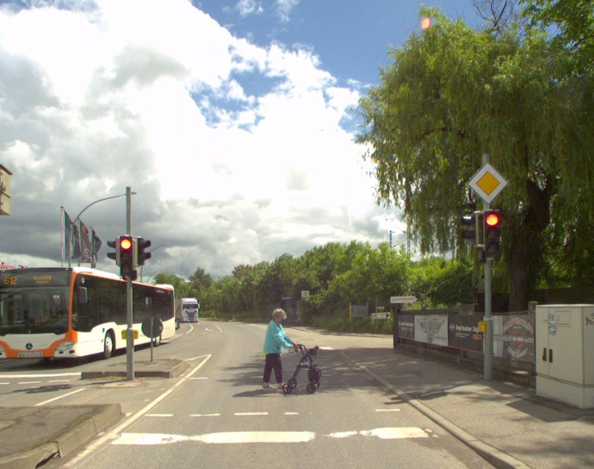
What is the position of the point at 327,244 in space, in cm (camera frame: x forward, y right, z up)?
(5034, 320, -116)

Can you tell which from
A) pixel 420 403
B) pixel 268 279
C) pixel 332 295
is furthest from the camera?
pixel 268 279

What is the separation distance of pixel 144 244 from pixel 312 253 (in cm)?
4151

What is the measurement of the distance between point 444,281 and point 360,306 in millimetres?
6861

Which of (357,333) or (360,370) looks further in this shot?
(357,333)

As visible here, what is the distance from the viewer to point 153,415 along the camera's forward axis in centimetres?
660

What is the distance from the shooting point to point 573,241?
57.7 feet

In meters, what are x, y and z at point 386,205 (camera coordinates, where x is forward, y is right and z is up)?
(16.35, 3.00, 0.90)

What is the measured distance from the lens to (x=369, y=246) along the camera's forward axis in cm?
3610

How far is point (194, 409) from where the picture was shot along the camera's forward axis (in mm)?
6986

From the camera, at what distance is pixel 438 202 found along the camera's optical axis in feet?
61.1

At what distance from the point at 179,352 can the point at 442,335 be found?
10.1m

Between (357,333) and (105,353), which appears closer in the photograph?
(105,353)

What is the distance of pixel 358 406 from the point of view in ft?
22.9

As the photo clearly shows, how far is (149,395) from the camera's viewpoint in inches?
320

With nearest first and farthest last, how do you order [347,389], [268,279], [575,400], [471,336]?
[575,400], [347,389], [471,336], [268,279]

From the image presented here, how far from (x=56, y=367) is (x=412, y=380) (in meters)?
10.3

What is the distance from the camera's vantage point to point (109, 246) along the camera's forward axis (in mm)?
10402

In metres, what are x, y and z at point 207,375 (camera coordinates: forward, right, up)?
(10.59, -2.11, -3.26)

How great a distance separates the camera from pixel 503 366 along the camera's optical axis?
10.5m

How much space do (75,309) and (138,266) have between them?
18.0ft

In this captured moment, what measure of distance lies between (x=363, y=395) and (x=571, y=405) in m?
3.12

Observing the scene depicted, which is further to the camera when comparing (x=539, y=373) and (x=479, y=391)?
(x=479, y=391)
